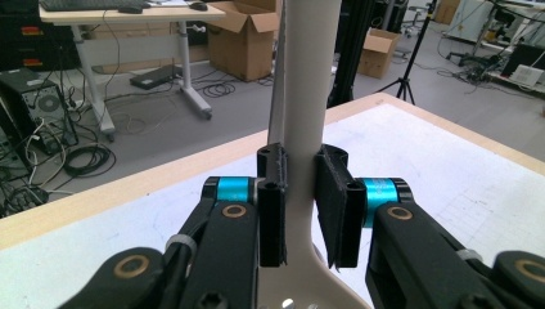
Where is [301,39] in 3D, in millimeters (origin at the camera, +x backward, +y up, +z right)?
(-84, 35, 9)

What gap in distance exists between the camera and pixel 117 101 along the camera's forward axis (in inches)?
74.15

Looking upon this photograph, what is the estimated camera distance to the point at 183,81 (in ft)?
6.517

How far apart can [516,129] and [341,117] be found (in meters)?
2.294

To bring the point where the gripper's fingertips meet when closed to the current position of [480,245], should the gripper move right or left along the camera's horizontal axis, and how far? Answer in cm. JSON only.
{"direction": "right", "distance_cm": 26.4}

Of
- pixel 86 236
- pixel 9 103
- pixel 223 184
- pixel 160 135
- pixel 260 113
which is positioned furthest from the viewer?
pixel 260 113

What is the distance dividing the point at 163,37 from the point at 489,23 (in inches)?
159.45

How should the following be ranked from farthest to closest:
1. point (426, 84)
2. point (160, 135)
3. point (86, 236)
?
1. point (426, 84)
2. point (160, 135)
3. point (86, 236)

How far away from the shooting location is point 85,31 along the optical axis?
1590mm

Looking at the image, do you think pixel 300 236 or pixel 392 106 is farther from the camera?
pixel 392 106

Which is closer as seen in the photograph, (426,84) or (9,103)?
(9,103)

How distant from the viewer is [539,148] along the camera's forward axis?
6.301 feet

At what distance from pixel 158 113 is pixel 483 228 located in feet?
5.879

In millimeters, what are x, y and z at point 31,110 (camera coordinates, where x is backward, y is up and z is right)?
(-1234, 198, -1076)

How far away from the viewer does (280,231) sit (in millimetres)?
79

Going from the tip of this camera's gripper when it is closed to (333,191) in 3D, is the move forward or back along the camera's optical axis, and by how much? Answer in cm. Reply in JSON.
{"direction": "back", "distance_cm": 3.1}

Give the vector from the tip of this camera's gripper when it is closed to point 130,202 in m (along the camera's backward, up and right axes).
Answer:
(-0.256, -0.057, -0.199)

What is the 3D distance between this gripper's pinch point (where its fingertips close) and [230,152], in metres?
0.375

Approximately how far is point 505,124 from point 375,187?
2.805 metres

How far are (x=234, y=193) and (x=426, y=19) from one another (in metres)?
1.835

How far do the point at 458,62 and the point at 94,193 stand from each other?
164.28 inches

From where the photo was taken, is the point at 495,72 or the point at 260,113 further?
the point at 495,72

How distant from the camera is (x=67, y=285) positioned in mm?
277

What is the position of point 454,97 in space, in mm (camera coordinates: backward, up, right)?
(-2551, 527, 1672)

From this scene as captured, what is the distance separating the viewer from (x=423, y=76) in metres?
2.955

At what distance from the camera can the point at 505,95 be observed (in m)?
2.710

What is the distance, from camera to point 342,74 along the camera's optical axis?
1.541 metres
